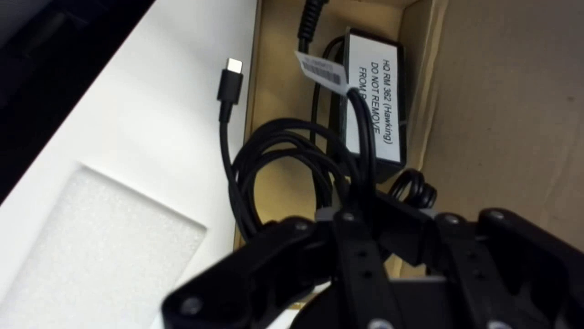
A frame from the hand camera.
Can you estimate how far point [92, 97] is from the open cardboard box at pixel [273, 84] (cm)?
In the real scene, the open cardboard box at pixel [273, 84] and point [92, 97] are separated by 14.3 centimetres, point to point.
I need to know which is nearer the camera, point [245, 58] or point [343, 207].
In the depth comparison of point [245, 58] and point [343, 207], the closer one is point [343, 207].
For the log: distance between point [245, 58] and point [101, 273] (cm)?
Taking depth into account, point [245, 58] and point [101, 273] are 22.5 centimetres apart.
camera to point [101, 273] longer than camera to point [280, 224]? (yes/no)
Yes.
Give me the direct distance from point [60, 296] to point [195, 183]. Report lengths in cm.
Point [60, 296] and point [195, 183] sit about 15.7 centimetres from each other.
